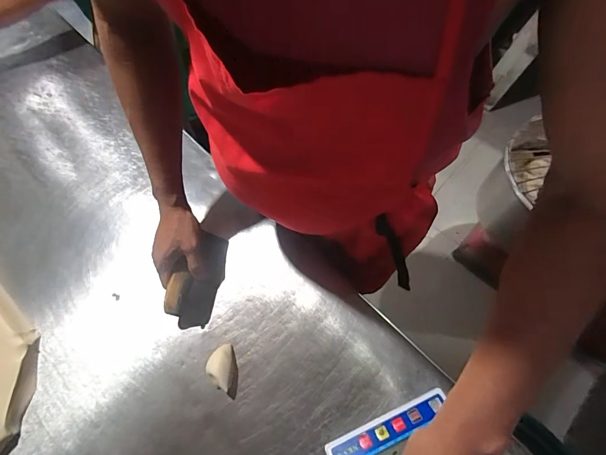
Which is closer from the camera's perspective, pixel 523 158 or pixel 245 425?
pixel 245 425

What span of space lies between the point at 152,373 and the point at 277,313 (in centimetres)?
20.9

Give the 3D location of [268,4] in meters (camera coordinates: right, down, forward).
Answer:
(-0.029, -0.188, 0.295)

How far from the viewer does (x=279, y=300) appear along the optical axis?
1.900 feet

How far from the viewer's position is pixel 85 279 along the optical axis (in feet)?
1.983

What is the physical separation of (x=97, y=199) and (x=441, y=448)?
2.204 feet

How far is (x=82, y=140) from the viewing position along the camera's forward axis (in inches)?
29.18

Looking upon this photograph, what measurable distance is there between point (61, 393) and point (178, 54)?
1.746 feet

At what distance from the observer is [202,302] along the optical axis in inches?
22.51

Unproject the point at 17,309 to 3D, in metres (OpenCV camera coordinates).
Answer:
(-0.475, 0.137, 0.581)

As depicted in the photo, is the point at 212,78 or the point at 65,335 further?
the point at 65,335

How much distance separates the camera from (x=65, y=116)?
77.9 centimetres

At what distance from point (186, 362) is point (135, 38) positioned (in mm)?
454

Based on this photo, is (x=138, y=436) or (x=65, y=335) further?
(x=65, y=335)

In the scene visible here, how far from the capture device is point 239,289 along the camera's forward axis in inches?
23.18

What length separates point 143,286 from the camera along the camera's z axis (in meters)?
0.598

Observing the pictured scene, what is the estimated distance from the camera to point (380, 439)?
44.4cm

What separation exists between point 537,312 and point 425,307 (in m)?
1.154

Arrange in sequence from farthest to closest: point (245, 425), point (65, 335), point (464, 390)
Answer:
point (65, 335), point (245, 425), point (464, 390)

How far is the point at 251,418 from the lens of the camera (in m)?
0.510

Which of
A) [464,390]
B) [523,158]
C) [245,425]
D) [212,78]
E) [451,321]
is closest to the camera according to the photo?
[212,78]

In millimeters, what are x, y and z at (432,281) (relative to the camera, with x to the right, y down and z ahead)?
(530, 219, 1425)

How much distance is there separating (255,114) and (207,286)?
1.206 feet
